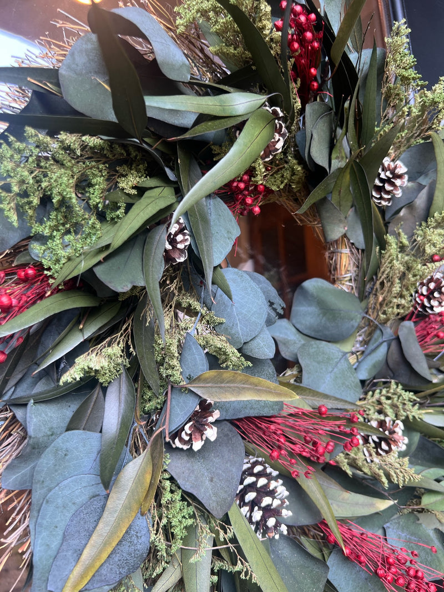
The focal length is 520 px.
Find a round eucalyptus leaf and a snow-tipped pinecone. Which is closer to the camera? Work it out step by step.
Round eucalyptus leaf: pixel (325, 310), depth ≈ 41.1 cm
Snow-tipped pinecone: pixel (262, 497), depth ≈ 34.5 cm
Depths: 34.5 < 41.1
Closer: snow-tipped pinecone
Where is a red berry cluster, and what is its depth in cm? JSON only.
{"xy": [300, 436], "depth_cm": 37.4}
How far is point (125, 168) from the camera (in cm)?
30.8
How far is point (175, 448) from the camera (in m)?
0.325
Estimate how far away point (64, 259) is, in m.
0.287
